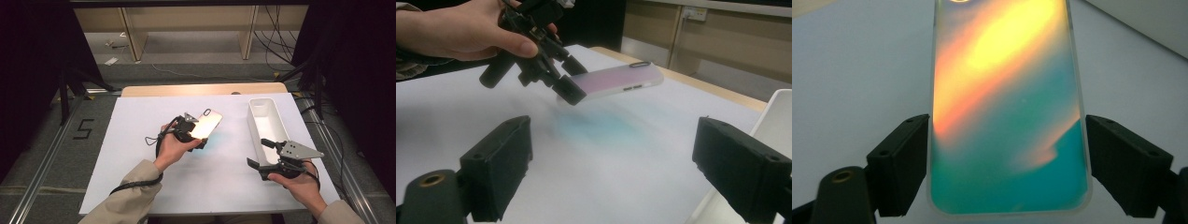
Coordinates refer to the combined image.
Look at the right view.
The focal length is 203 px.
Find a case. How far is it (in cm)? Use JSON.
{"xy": [1007, 107], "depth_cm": 8.4}
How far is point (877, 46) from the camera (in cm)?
20.7
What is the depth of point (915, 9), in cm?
23.4
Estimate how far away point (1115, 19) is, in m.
0.234
